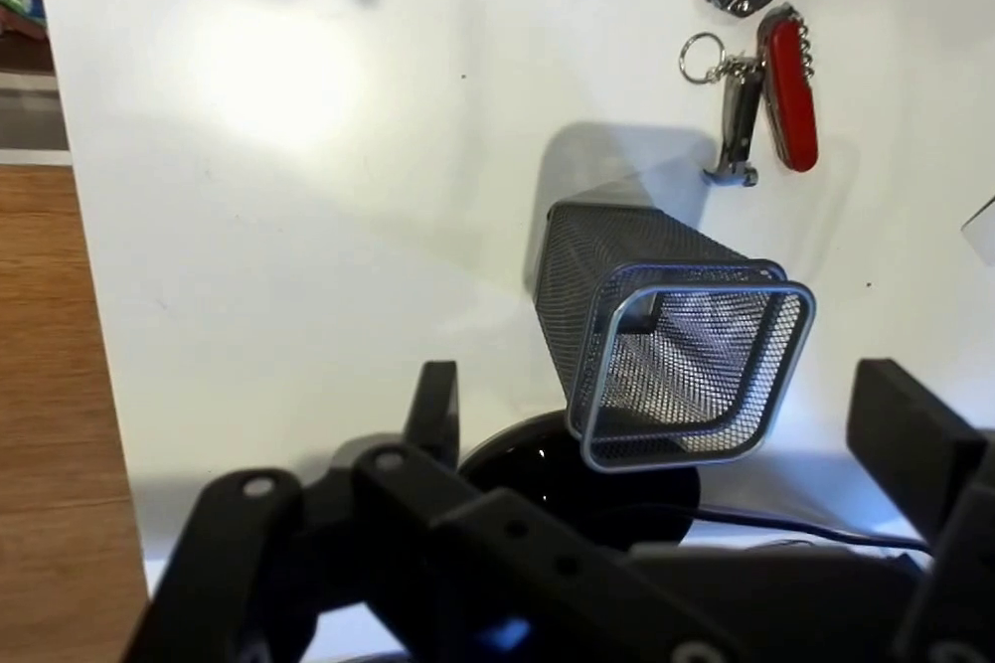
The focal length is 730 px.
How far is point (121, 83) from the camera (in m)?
0.33
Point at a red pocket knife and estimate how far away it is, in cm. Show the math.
Pixel: (779, 35)
Endpoints: (778, 8), (800, 171)
Apparent span = √((800 − 778)² + (171 − 8)²) = 164 px
True span ≈ 9.2 cm
Distance = focal length × true span ÷ apparent span = 730 × 9.2 ÷ 164 = 41.0 cm
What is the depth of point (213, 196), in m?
0.37
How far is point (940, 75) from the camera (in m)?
0.43
